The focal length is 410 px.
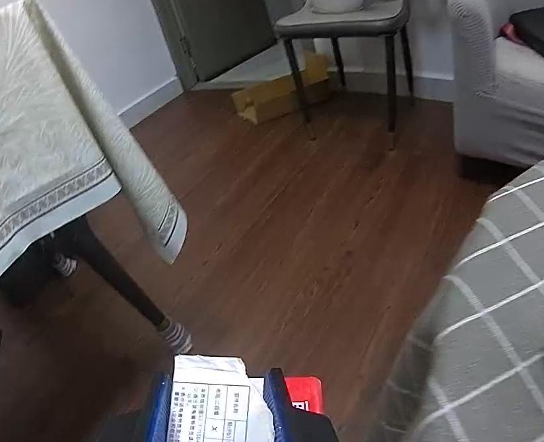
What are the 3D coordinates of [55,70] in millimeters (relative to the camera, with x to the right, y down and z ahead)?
(-247, -188, 409)

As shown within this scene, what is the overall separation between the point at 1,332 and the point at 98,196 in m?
0.827

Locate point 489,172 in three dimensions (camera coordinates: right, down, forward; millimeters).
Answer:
(668, -166, 1111)

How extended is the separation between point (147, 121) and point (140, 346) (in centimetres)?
146.6

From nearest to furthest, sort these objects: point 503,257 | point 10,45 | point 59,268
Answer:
point 503,257
point 10,45
point 59,268

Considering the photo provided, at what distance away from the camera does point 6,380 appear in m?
0.820

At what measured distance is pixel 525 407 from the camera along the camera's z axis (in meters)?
0.127

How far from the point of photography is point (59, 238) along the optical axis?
1043mm

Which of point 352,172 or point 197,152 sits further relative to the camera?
point 197,152

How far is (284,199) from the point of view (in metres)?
1.185

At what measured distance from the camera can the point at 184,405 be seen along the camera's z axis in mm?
99

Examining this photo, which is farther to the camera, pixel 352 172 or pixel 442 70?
pixel 442 70

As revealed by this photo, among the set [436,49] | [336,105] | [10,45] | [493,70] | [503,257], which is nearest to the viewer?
[503,257]

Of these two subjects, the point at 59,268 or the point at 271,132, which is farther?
the point at 271,132

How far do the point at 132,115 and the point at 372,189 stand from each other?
141.4 cm

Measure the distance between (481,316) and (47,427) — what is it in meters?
0.886

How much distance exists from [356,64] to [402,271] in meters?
1.103

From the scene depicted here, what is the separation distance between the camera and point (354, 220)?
3.450ft

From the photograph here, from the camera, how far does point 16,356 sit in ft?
2.894

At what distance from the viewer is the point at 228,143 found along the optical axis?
1556mm

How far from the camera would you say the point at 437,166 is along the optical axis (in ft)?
3.874

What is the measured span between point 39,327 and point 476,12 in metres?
1.364

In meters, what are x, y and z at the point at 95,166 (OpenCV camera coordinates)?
(-0.215, -0.072, 0.466)
